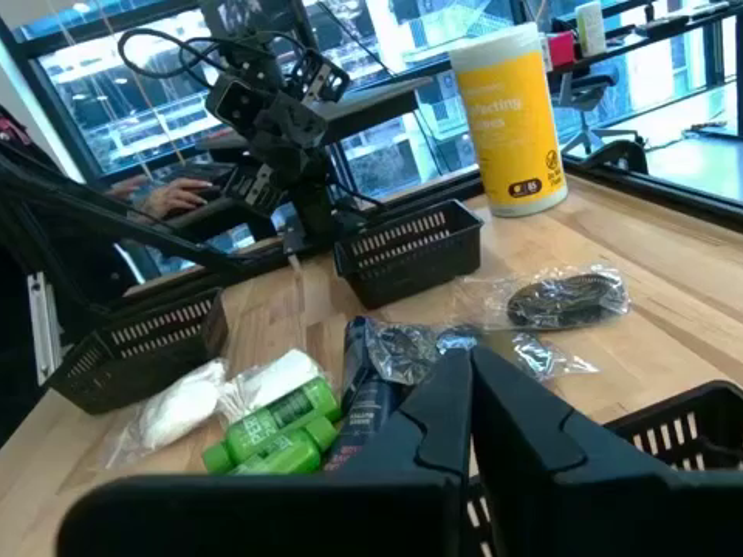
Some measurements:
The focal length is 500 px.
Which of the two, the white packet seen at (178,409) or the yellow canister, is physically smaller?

The white packet.

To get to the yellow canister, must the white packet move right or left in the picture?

Right.

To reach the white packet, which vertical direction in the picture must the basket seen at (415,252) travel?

Down.

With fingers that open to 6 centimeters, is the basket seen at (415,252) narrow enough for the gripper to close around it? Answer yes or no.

No.

